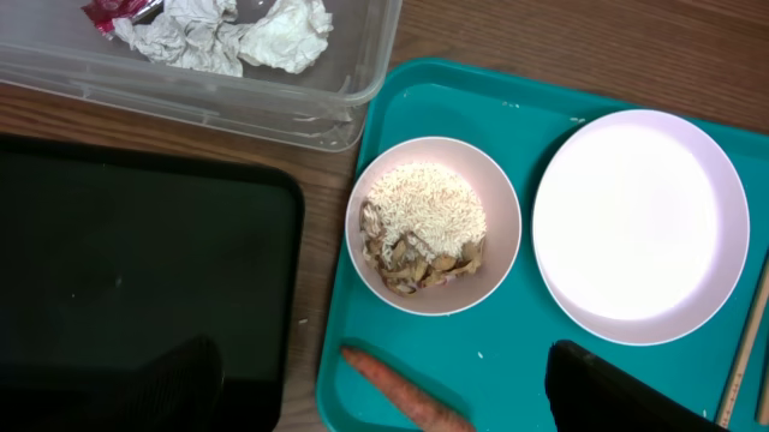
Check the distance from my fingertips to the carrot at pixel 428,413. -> 22.2 cm
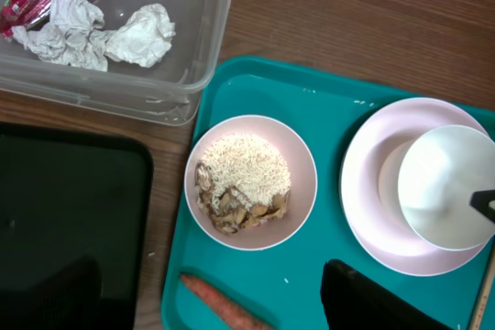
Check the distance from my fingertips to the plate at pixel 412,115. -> 33.0 cm
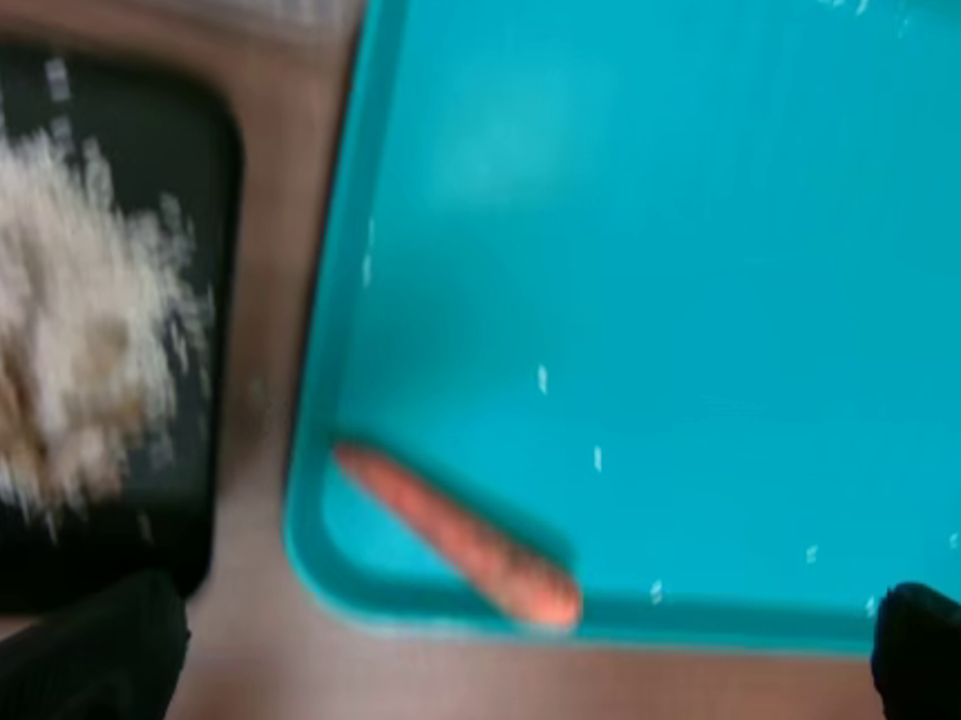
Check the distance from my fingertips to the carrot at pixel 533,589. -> 20.8 cm
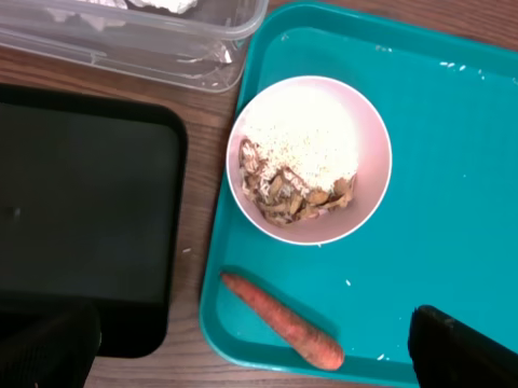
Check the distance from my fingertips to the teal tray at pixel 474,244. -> 30.0 cm
